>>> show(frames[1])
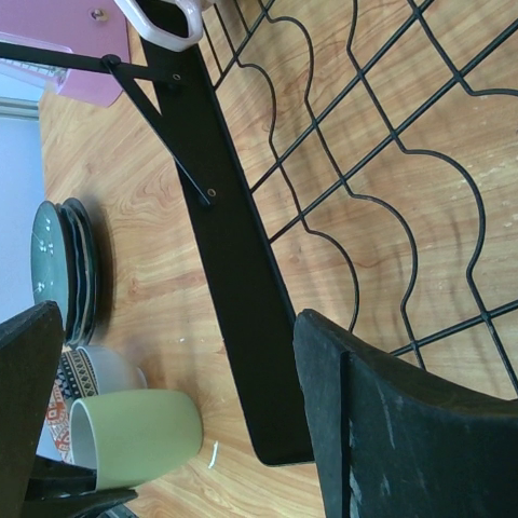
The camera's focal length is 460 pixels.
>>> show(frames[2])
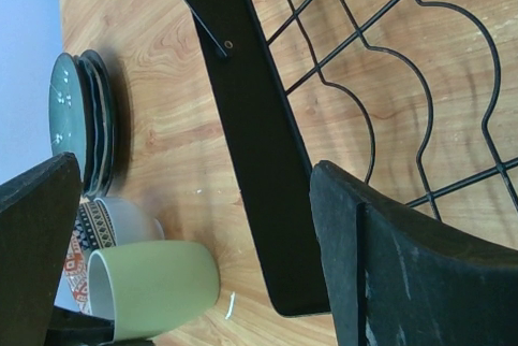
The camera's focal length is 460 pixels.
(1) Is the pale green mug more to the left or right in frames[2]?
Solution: left
